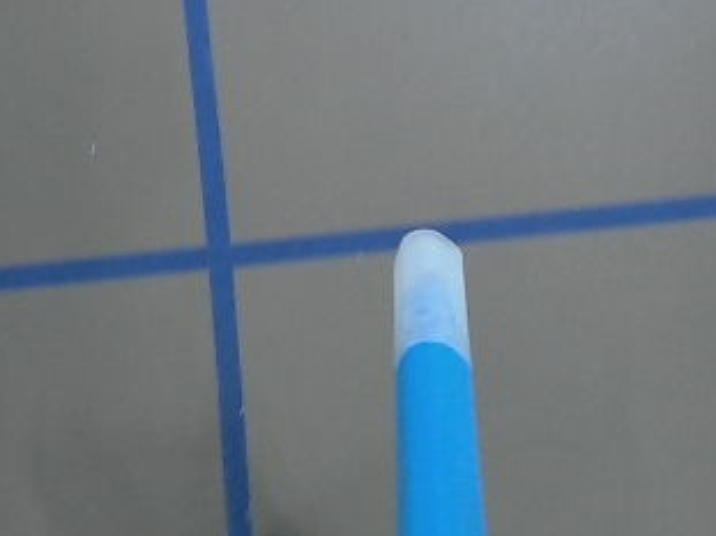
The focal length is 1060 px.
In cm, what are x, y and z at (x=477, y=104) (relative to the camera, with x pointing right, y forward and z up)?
(5.1, 45.3, 7.0)

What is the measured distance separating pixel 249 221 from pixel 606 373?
16.0cm

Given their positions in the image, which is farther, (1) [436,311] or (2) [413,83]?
(2) [413,83]

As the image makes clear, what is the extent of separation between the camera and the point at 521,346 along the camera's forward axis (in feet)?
1.44

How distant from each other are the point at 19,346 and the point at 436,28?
0.22 m

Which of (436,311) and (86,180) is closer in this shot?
(436,311)

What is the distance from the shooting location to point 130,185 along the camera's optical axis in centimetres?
44.5

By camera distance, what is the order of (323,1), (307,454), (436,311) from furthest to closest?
(323,1) → (307,454) → (436,311)

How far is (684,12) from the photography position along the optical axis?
462 mm

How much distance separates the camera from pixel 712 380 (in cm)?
43.7

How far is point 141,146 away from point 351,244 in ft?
0.32

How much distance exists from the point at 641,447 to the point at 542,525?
0.169ft

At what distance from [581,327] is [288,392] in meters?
0.12

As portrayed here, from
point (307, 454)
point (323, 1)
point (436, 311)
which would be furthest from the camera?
point (323, 1)

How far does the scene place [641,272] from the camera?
1.456ft

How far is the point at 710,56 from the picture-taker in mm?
459

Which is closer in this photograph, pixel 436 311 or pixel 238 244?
pixel 436 311

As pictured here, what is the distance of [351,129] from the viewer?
45.1cm

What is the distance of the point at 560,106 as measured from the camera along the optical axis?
0.45 meters

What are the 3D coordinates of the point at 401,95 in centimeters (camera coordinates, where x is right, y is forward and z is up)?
(1.9, 45.3, 7.4)

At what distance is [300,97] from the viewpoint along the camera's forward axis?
0.45 metres

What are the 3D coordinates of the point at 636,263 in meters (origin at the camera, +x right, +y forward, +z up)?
(0.116, 0.444, 0.002)

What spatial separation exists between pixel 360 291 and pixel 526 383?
3.06 inches
